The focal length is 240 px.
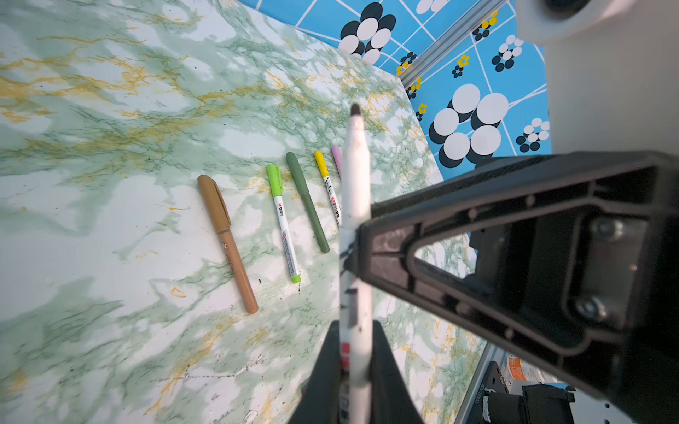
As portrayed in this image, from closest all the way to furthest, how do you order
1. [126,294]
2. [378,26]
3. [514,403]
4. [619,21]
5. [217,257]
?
[619,21], [126,294], [217,257], [514,403], [378,26]

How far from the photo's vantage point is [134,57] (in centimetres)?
24.7

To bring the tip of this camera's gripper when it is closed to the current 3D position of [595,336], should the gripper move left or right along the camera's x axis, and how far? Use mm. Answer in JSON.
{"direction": "right", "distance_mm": 64}

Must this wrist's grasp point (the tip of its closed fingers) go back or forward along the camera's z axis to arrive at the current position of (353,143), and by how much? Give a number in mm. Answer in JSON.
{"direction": "back", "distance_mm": 22}

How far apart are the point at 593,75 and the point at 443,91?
729 millimetres

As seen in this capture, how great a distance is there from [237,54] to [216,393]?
0.377 metres

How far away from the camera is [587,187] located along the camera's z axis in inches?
2.44

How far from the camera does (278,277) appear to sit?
10.52 inches

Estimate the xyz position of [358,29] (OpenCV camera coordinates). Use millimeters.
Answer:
(8, -371, 565)

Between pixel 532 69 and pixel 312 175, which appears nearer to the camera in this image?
pixel 312 175

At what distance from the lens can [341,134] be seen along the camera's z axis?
17.29 inches

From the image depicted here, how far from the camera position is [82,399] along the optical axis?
0.154 metres

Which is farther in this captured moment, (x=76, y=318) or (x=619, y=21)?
(x=76, y=318)

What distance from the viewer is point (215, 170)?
10.34 inches

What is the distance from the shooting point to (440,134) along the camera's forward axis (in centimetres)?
75.4

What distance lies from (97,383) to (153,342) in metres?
0.031

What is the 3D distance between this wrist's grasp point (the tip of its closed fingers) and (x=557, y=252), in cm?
7.5

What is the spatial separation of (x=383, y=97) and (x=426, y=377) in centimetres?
56.4

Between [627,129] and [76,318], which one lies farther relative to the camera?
[76,318]

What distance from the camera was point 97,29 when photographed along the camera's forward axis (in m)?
0.233

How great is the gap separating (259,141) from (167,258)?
166 mm

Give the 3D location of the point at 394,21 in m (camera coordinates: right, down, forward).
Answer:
(0.096, -0.404, 0.587)

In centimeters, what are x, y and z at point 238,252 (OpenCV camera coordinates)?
(-11.8, 5.3, 23.9)

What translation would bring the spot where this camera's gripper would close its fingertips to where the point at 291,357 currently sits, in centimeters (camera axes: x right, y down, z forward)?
(-6.5, 10.5, 15.2)

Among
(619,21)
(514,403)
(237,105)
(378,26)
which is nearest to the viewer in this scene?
(619,21)

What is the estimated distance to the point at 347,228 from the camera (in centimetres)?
7.2

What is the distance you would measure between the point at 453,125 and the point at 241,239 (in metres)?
0.680
